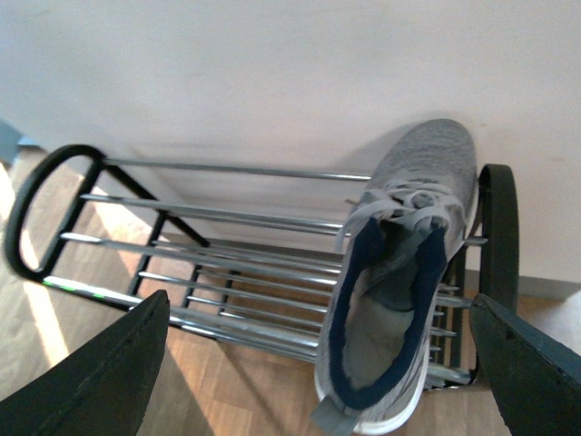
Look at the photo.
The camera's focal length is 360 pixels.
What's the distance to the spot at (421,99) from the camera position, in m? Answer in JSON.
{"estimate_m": 0.309}
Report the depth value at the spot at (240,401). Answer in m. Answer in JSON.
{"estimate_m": 0.848}
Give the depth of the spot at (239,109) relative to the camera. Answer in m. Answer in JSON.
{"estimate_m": 0.374}
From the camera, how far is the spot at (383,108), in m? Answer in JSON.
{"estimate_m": 0.327}
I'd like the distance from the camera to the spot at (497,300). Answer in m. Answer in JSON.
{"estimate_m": 0.255}
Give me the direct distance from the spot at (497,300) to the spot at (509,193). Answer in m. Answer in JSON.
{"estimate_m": 0.085}
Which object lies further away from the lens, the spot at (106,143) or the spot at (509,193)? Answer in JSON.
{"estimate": "spot at (106,143)"}
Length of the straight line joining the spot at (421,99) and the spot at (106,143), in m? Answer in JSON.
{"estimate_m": 0.416}
